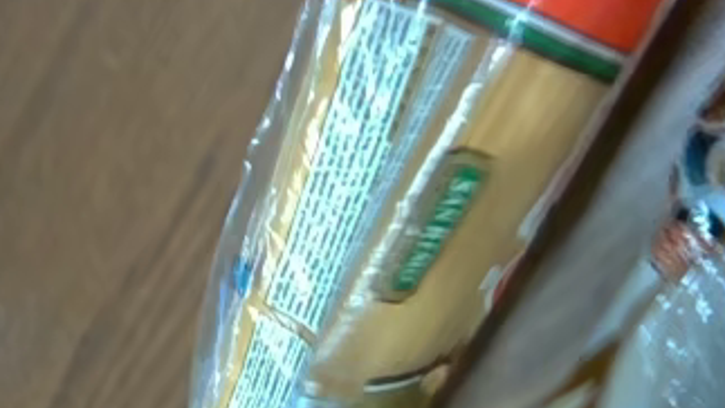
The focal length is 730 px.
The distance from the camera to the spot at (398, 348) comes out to 179 mm.
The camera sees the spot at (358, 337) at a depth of 178 mm.
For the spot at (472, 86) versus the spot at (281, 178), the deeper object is the spot at (281, 178).
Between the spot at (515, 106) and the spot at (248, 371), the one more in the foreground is the spot at (515, 106).
